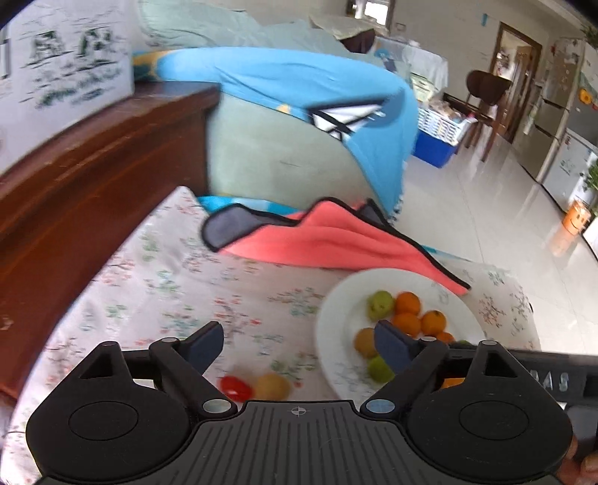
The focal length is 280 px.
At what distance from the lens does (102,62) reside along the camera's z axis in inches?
7.74

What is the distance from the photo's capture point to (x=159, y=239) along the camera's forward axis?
30.7cm

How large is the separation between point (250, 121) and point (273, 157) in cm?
6.7

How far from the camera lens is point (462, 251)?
958mm

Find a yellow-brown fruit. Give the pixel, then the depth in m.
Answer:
[272,386], 0.207 m

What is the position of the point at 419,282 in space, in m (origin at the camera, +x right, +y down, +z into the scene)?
(0.149, 0.031, 0.325)

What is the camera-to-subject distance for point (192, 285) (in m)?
0.297

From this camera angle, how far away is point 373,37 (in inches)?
57.52

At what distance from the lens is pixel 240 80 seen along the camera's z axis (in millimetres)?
329

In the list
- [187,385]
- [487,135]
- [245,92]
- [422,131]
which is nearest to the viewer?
[187,385]

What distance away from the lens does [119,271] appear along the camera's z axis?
255 mm

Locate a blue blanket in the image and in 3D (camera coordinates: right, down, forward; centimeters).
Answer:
[292, 86], at (-1.0, -22.9, 32.1)

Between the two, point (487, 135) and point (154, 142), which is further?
point (487, 135)

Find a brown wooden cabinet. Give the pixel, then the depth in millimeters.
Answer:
(93,179), 210 millimeters

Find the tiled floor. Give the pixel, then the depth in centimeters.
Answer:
[504,223], 120.9 centimeters

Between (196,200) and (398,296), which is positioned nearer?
(398,296)

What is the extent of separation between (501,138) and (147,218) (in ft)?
14.868

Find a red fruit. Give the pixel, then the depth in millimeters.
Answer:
(235, 387), 205 millimeters

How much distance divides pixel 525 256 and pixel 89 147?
1524 millimetres

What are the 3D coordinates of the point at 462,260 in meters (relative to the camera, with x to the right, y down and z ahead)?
(0.260, 0.004, 0.393)

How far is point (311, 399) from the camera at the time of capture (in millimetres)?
220

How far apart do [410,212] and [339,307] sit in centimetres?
95.4
